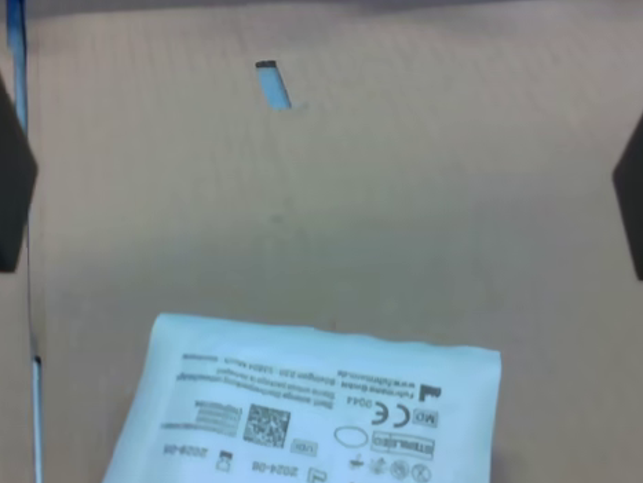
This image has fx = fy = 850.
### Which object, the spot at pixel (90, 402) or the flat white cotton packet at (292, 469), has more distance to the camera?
The spot at pixel (90, 402).

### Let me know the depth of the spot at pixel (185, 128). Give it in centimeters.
~27.3 cm.

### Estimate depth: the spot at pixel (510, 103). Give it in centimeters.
~29.9 cm.

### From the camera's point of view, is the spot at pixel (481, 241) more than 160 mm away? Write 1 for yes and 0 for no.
1

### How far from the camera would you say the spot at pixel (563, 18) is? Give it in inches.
~13.5 in.

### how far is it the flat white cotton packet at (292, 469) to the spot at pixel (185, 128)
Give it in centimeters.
~14.4 cm.

